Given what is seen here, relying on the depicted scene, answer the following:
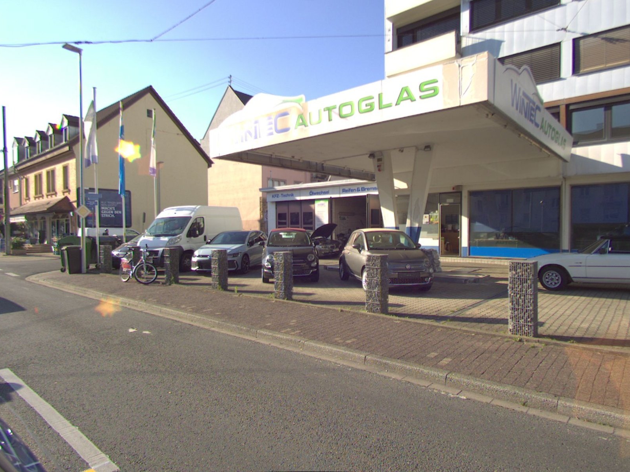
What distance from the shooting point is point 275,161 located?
1364cm

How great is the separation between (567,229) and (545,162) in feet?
8.44

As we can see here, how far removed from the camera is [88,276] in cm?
1397

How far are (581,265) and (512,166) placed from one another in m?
7.14

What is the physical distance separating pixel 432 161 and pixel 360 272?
4.27 m

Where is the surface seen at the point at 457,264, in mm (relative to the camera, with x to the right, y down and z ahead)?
(5766, 1112, 15905)

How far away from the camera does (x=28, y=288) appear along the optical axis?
11946mm

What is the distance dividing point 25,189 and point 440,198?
37864 mm

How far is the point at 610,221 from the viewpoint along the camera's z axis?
45.3 feet

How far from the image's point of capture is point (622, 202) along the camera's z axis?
1363 cm

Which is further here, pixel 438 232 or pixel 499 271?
pixel 438 232

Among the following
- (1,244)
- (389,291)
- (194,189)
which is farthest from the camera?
(194,189)

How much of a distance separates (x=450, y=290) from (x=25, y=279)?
1526 cm

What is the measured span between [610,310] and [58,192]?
34685 millimetres

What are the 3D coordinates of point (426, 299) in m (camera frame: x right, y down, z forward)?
(2.33, 1.28, 8.23)

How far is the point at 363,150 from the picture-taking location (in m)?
12.9

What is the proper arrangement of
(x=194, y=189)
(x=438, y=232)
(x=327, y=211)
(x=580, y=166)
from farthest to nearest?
(x=194, y=189) → (x=327, y=211) → (x=438, y=232) → (x=580, y=166)

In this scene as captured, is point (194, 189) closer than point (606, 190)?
No

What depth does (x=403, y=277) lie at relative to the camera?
878 centimetres

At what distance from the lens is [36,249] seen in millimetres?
30521

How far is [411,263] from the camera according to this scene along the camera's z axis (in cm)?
891

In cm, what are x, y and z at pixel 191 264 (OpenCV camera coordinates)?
(-408, 93, 1297)

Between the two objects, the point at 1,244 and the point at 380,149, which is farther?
the point at 1,244
